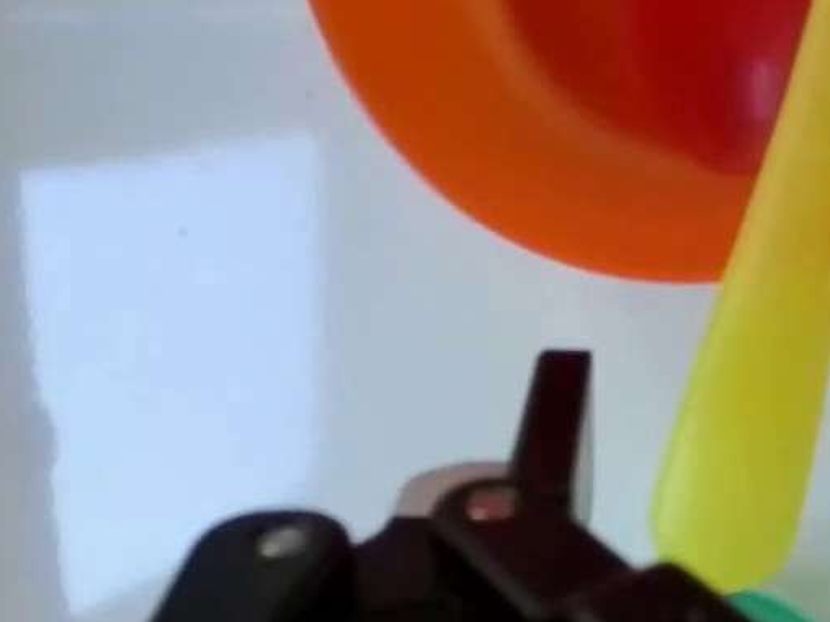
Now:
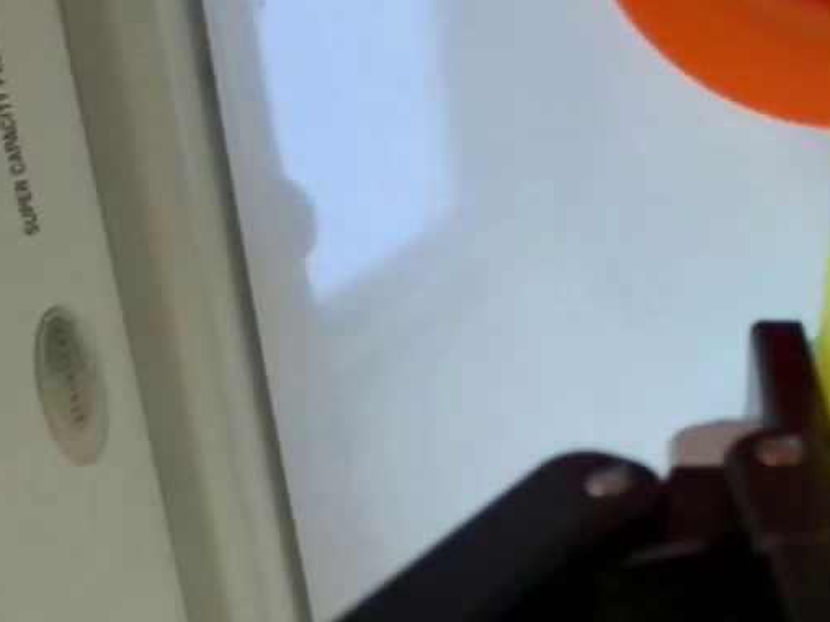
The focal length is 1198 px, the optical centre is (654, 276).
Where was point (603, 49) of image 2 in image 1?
[374, 201]
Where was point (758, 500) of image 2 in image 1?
on the gripper
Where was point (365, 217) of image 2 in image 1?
[58, 417]
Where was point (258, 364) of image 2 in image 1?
out of view
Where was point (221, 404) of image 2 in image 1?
out of view
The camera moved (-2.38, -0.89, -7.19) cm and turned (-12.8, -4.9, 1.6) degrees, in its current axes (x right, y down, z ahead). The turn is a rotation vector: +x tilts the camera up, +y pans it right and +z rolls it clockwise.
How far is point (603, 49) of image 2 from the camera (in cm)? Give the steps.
Match in image 1: (374, 201)
Lens distortion: small
Without the rotation = (374, 201) rotated by (12.8, 4.9, -1.6) degrees = (466, -66)
Shift in x = 466 - 603 = -137 px
Pixels from centre = 466 - 654 = -188 px
Depth = (focal length * move right - pixels from centre * move ahead) / shift = (1198 * (-2.38) - (-188) * (-7.19)) / (-137) = (-2851.24 - 1351.72) / (-137) = -4202.96 / (-137) = 30.7 cm
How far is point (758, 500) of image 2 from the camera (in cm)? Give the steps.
Match in image 1: it moves with the camera, so can't triangulate
Estimated depth ≈ 11.8 cm
